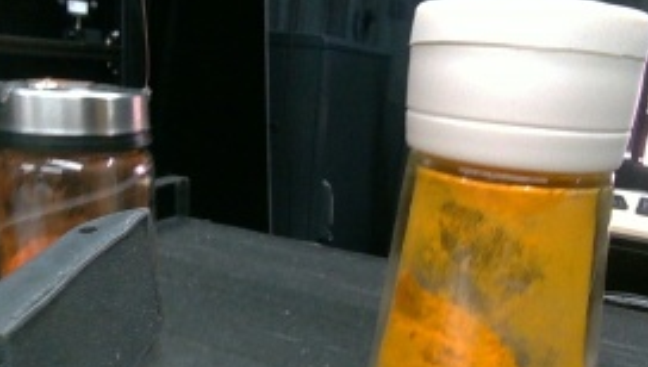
Operator: Could you estimate how far the point at (79,170) is from the camera? In meters, please. Round it.
Robot: 0.2m
Operator: Is the separation between the point at (306,339) and the camera under 0.086m?
Robot: no
Operator: Tell me how far it is between the point at (306,339) and the point at (325,63). In meters, please. Round it.
Robot: 1.5m
Operator: Could you check which is nearer to the camera, the point at (129,25) or the point at (351,53)?
Robot: the point at (129,25)
Operator: Tell me the distance from the camera to the point at (325,63). In meters, please. Round it.
Robot: 1.6m
Operator: Say whether the point at (368,239) is located less than 1m from the camera that shot this.
Robot: no
Operator: What distance separates the point at (344,117) from the camera? In meters, please. Round it.
Robot: 1.8m
